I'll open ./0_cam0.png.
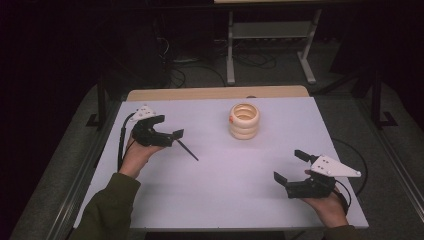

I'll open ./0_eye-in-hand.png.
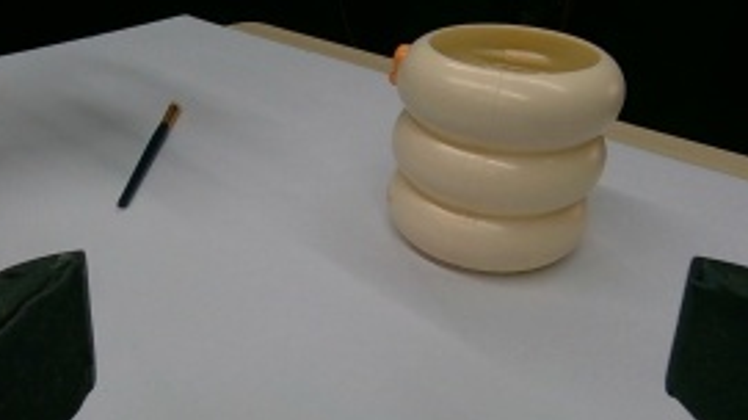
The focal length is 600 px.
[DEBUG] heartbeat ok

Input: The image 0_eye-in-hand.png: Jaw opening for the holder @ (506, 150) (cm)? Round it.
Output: 10
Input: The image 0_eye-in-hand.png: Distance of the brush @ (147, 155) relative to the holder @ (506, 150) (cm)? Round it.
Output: 24
